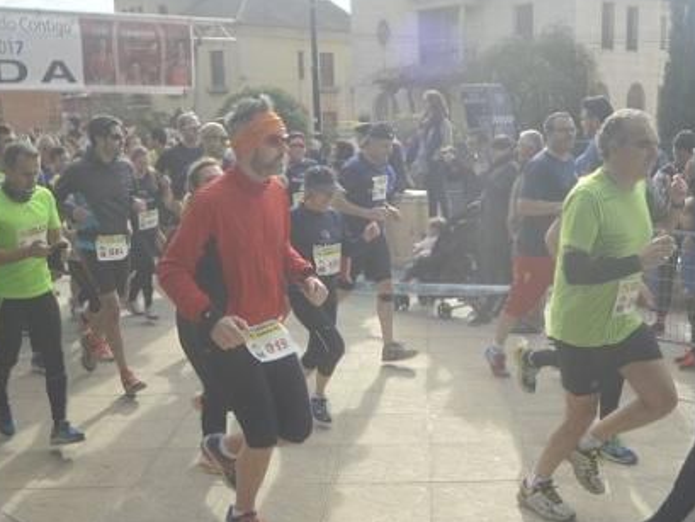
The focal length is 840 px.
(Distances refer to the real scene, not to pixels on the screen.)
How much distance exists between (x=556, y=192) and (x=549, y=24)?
4115cm

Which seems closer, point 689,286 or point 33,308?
point 33,308

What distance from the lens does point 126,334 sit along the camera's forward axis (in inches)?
373

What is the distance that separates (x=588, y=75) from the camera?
39920 mm

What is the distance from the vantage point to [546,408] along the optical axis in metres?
6.30

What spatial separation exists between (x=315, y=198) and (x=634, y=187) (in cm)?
295

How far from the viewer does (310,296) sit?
15.7 feet

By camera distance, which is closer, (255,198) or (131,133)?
(255,198)

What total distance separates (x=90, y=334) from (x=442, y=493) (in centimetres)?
436

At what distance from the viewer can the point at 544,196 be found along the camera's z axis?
680 centimetres

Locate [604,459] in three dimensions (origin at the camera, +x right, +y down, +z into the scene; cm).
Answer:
(165, 128, 525)

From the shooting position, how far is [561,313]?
4209 mm

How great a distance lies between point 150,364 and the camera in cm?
810

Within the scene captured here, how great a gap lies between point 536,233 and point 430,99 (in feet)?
20.5

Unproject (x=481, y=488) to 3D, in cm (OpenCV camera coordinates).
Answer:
(80, 136, 490)

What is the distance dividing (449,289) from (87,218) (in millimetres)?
4063

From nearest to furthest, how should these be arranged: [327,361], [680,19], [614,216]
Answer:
[614,216] < [327,361] < [680,19]

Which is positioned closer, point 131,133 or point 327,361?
point 327,361

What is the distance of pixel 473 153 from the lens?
12.9 meters

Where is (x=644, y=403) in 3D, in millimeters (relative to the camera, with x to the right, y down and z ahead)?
(1488, 714, 4094)

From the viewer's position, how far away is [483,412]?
6.30 m

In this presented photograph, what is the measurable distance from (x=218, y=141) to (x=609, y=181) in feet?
20.9

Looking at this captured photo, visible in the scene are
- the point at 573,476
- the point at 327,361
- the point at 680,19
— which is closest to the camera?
the point at 573,476
